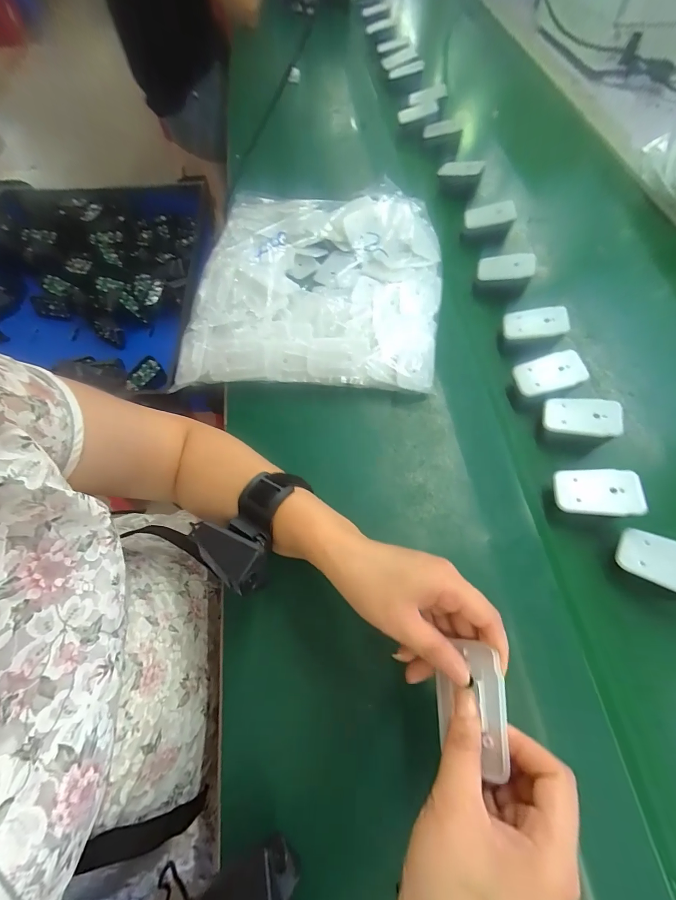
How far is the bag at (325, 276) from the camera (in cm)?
45.5
